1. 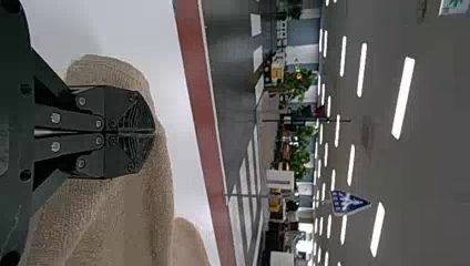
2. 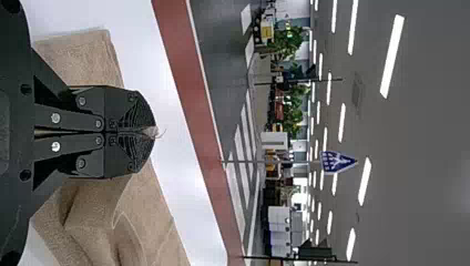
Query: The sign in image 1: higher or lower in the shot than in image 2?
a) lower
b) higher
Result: a
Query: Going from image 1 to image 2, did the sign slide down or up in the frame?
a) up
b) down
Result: a
